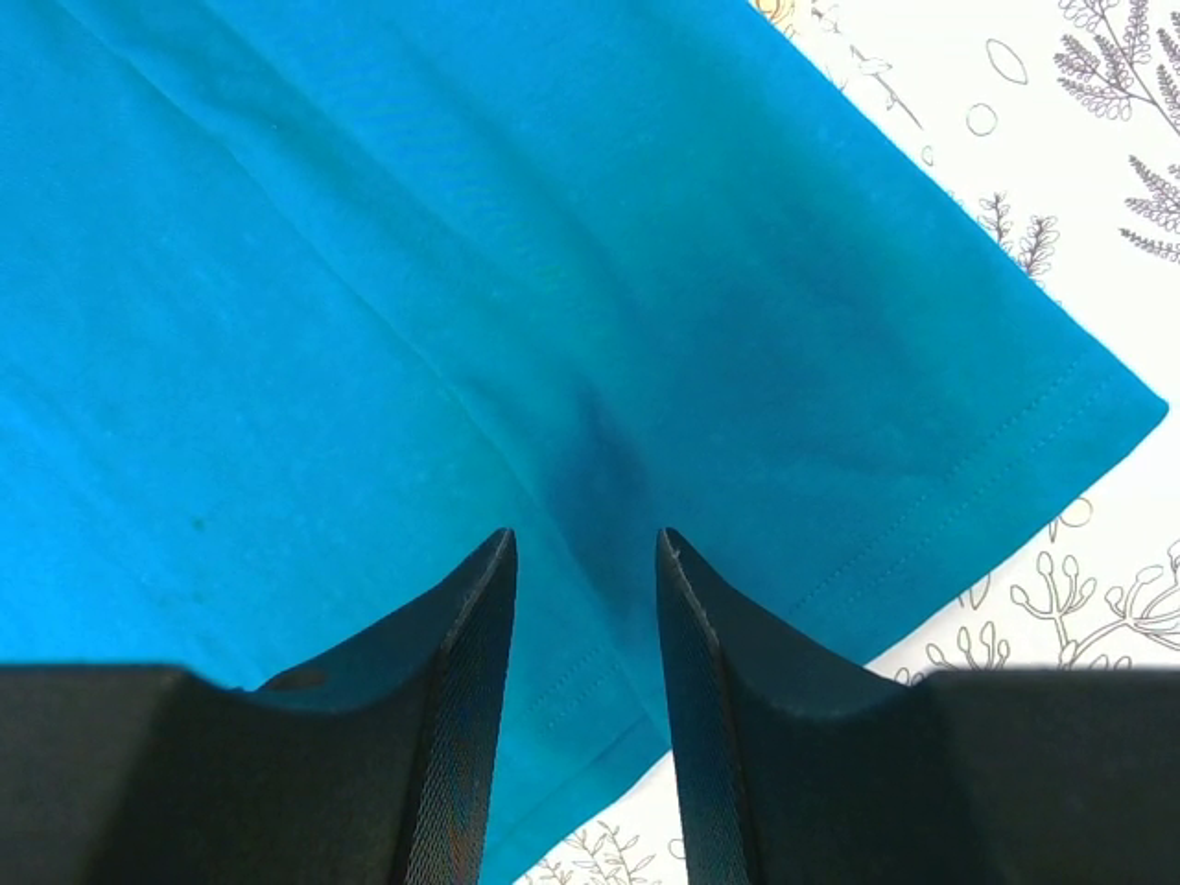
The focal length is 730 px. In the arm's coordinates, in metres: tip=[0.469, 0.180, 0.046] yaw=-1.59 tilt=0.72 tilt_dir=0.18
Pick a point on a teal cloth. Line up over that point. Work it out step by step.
Teal cloth: at (375, 284)
Where the gripper would land: (605, 510)
Error right in the picture ≈ -0.057 m
Error up in the picture ≈ 0.054 m
Picture right, in the arm's axes = (cos(yaw), sin(yaw)) = (cos(-1.59), sin(-1.59)) = (-0.019, -1.000)
Picture up, in the arm's axes = (-sin(yaw), cos(yaw)) = (1.000, -0.019)
Move = error right * picture right + error up * picture up = -0.057 * (-0.019, -1.000) + 0.054 * (1.000, -0.019) = (0.055, 0.056) m
Goal = tip + move = (0.469, 0.180) + (0.055, 0.056) = (0.524, 0.236) m
Length of the move = sqrt(0.055^2 + 0.056^2) = 0.078 m
Lined up before moving (within 0.02 m)? 0.078 >= 0.02, so no
